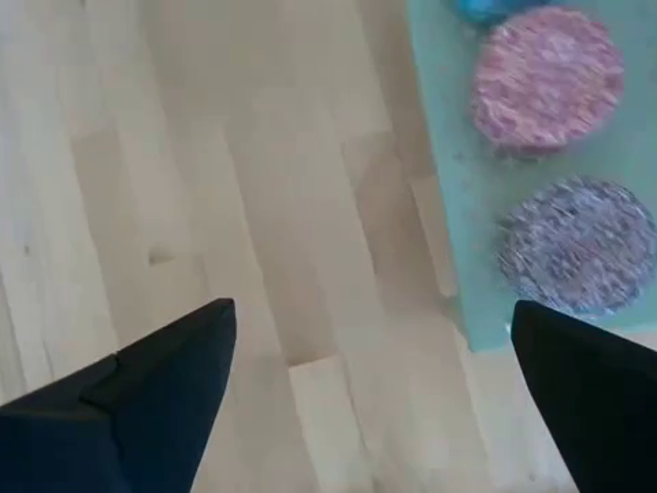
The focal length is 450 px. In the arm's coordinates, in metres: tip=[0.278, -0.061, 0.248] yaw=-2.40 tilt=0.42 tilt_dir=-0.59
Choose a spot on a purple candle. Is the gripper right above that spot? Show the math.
Purple candle: pixel (575, 245)
Spot straight below the gripper: (383, 280)
Gap right in the picture: about 0.083 m
Gap up in the picture: about 0.022 m
Picture right, in the arm's axes = (cos(yaw), sin(yaw)) = (cos(-2.40), sin(-2.40)) = (-0.737, -0.675)
Picture up, in the arm's axes = (-sin(yaw), cos(yaw)) = (0.675, -0.737)
Move = gap right * picture right + gap up * picture up = 0.083 * (-0.737, -0.675) + 0.022 * (0.675, -0.737) = (-0.046, -0.072) m
Target = tip + move = (0.278, -0.061) + (-0.046, -0.072) = (0.232, -0.133) m
Distance to move = sqrt((-0.046)^2 + (-0.072)^2) = 0.085 m
Lined up (within 0.02 m)? 0.085 >= 0.02, so no
